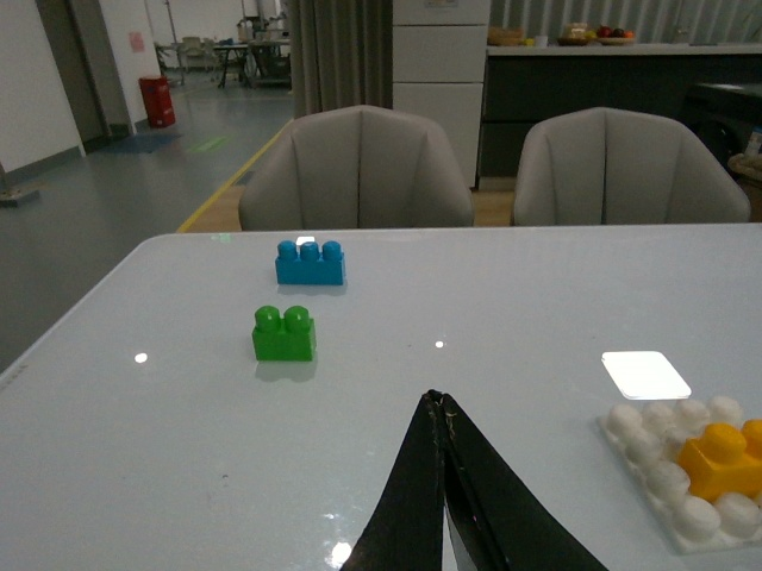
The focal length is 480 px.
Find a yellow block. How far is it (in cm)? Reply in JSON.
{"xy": [720, 460], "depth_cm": 33.7}
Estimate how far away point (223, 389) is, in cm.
49.8
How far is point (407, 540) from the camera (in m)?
0.061
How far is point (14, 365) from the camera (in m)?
0.543
